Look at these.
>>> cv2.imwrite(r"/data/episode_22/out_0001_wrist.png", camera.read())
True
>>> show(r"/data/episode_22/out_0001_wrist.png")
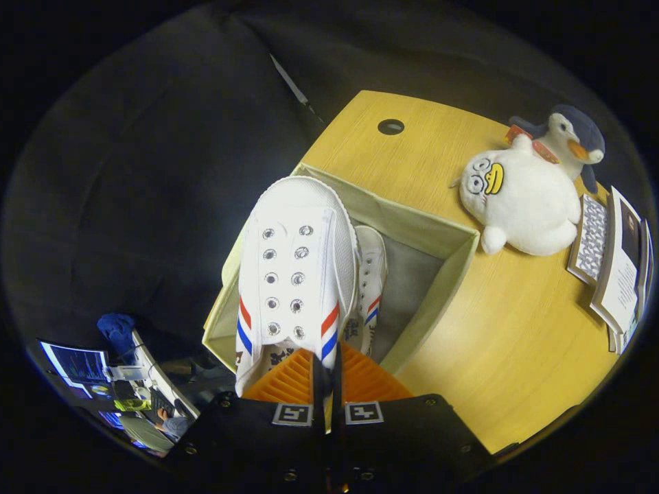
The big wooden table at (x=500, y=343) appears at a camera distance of 241mm.
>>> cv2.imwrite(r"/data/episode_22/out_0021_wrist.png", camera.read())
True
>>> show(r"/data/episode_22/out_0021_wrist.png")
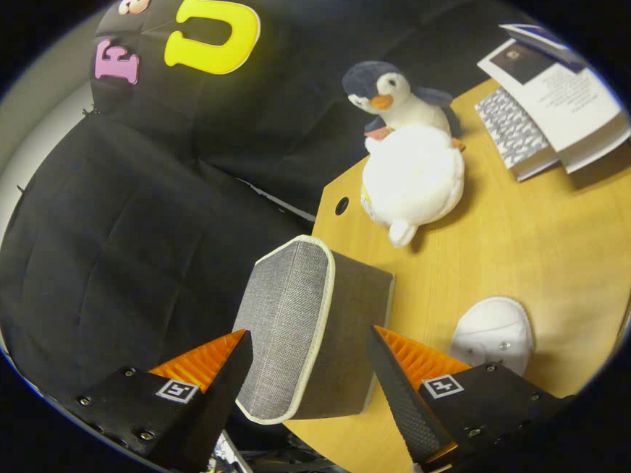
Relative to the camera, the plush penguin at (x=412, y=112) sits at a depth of 314mm.
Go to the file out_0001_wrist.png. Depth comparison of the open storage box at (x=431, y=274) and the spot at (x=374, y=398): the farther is the open storage box at (x=431, y=274).
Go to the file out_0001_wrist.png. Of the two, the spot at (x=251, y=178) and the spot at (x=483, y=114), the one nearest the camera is the spot at (x=483, y=114).
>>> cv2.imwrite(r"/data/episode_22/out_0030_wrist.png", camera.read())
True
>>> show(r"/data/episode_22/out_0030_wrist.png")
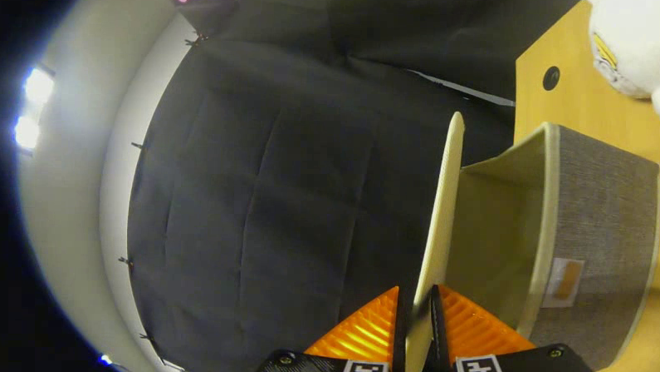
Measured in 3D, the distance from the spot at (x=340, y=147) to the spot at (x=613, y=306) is 928mm.
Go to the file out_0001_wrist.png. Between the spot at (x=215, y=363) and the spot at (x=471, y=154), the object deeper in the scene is the spot at (x=215, y=363).
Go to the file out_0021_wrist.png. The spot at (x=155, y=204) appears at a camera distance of 884mm.
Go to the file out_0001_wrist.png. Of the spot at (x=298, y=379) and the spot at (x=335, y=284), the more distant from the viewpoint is the spot at (x=335, y=284).
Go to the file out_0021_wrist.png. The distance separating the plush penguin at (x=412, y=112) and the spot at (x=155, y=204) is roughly 1050mm.
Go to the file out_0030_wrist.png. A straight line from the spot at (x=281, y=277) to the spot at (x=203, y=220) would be 427mm long.
